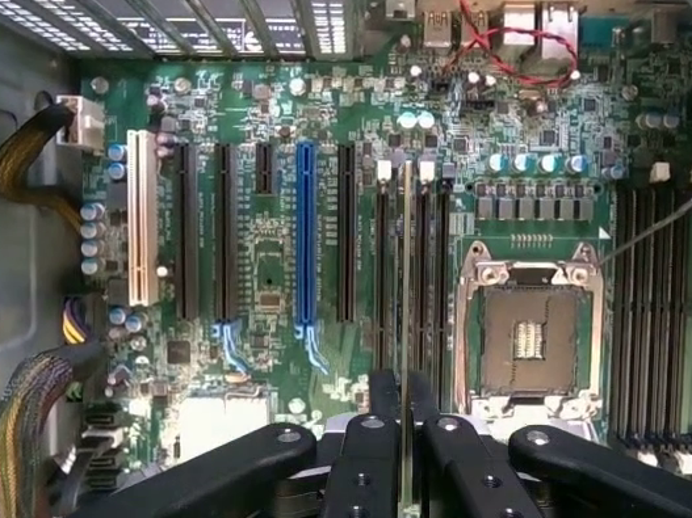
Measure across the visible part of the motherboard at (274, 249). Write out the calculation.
Real size ~ 27.1 cm
Endpoints: (82, 263), (621, 225)
Apparent size = sqrt((621 - 82)**2 + (263 - 225)**2) = 540 px
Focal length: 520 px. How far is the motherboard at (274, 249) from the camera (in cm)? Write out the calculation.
Depth = focal length * real size / apparent size = 520 * 27.1 / 540 = 26.1 cm
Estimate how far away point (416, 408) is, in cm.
12.7
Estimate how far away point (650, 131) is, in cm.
26.4
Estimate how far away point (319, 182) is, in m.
0.261
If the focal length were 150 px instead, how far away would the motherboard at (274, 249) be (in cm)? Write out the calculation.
Depth = focal length * real size / apparent size = 150 * 27.1 / 540 = 7.5 cm
